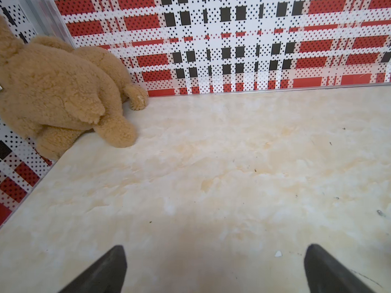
> I'm trying to aim at the tan teddy bear at (56, 87) — tell me the sideways and up/down shift. Measure in m. Reply in plain English.
0.196 m to the left and 0.049 m up, then it's aligned.
> Camera-to-tan teddy bear at (56, 87) range? Measure in m. Tell me briefly.
0.232 m or so.
